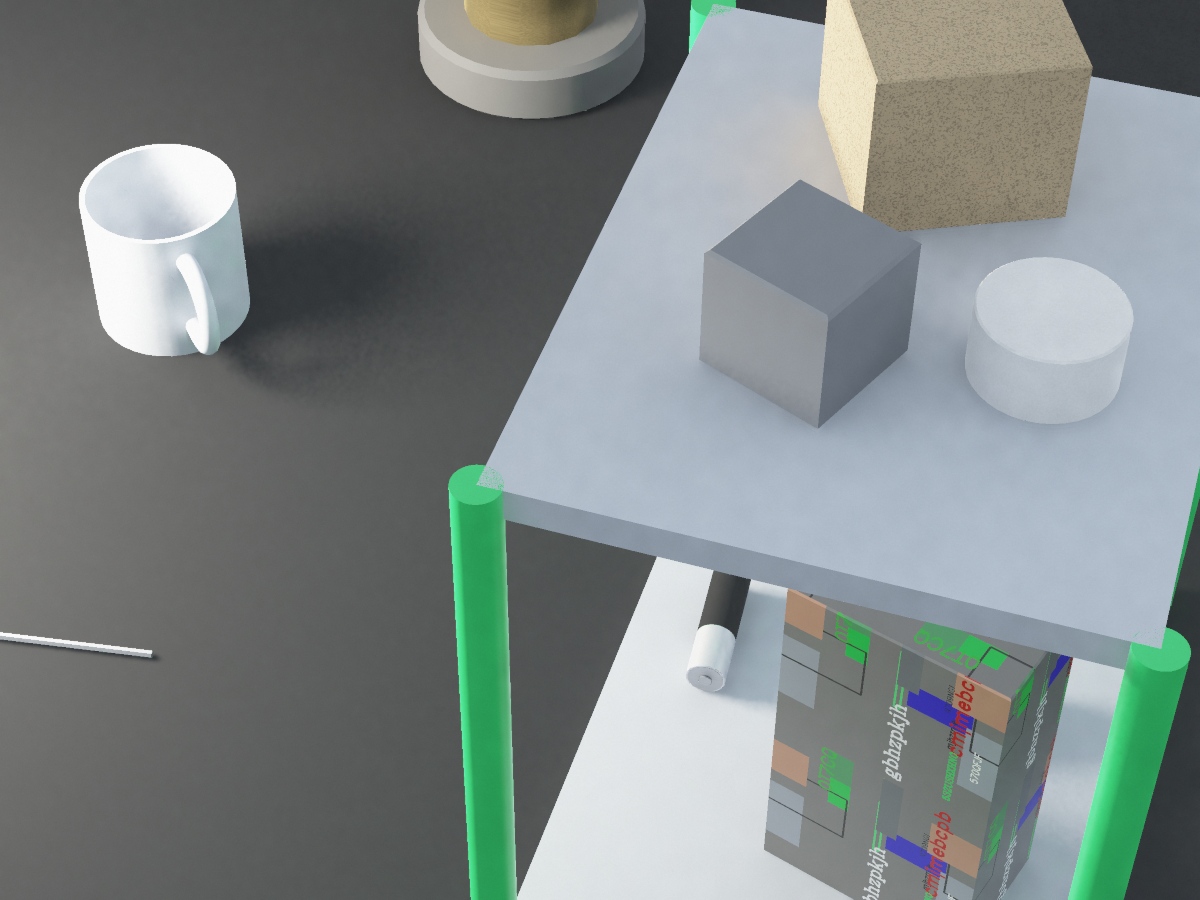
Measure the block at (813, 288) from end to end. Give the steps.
True size ≈ 7.2 cm
Opposite edges: (753, 391), (858, 211)
Apparent size = √((858 − 753)² + (391 − 211)²) = 208 px
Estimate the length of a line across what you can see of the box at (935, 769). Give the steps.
True size ≈ 11.3 cm
Opposite edges: (774, 733), (1042, 793)
Apparent size = √((1042 − 774)² + (793 − 733)²) = 275 px
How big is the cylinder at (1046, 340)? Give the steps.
True size ≈ 5.3 cm
Opposite edges: (970, 325), (1125, 356)
Apparent size = √((1125 − 970)² + (356 − 325)²) = 158 px
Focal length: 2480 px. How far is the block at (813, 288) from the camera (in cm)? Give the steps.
Depth = focal length × true size ÷ apparent size = 2480 × 7.2 ÷ 208 = 85.8 cm
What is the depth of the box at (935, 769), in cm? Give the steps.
Depth = focal length × true size ÷ apparent size = 2480 × 11.3 ÷ 275 = 101.9 cm
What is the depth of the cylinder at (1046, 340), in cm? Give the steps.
Depth = focal length × true size ÷ apparent size = 2480 × 5.3 ÷ 158 = 83.2 cm
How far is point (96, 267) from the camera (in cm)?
128.0
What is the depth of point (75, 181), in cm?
140.3
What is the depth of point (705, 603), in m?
1.15
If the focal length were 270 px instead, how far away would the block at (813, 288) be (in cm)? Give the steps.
Depth = focal length × true size ÷ apparent size = 270 × 7.2 ÷ 208 = 9.3 cm
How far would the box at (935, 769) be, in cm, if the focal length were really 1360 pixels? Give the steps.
Depth = focal length × true size ÷ apparent size = 1360 × 11.3 ÷ 275 = 55.9 cm
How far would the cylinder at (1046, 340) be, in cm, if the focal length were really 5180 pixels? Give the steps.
Depth = focal length × true size ÷ apparent size = 5180 × 5.3 ÷ 158 = 173.8 cm
